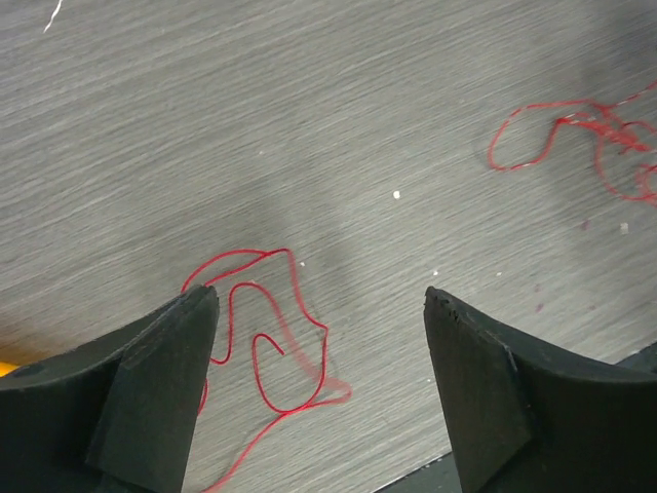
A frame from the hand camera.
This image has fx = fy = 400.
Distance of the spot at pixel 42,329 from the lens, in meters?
0.247 m

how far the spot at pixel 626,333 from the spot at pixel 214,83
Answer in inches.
14.0 in

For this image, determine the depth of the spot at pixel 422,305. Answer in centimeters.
28.5 cm

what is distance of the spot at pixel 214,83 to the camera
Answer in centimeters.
25.6 cm

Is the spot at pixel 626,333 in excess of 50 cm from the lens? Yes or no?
No

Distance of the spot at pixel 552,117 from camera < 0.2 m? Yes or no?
No

